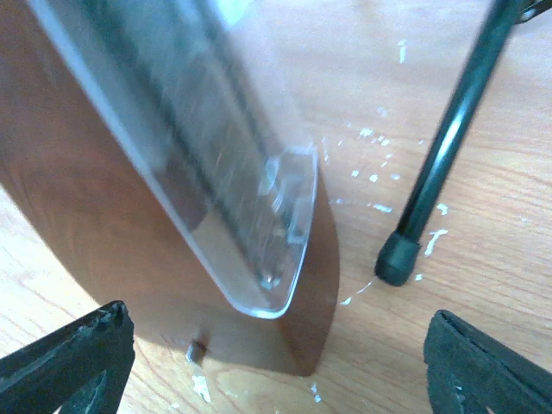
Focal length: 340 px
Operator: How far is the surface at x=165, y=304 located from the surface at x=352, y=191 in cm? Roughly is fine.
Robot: Looks like 13 cm.
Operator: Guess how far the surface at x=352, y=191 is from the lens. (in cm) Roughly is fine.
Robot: It's about 22 cm away.
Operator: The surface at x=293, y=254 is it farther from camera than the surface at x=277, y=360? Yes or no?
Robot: No
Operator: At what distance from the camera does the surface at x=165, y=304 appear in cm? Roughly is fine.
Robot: I'd estimate 14 cm.
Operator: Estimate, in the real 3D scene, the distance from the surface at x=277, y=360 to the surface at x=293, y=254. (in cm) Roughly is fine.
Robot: Estimated: 5 cm.
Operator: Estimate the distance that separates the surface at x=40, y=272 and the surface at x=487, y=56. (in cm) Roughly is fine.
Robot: Best guess: 28 cm.
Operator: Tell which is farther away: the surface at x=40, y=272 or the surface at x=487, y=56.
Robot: The surface at x=40, y=272, it's more distant.
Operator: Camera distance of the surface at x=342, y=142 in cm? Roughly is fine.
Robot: About 24 cm.
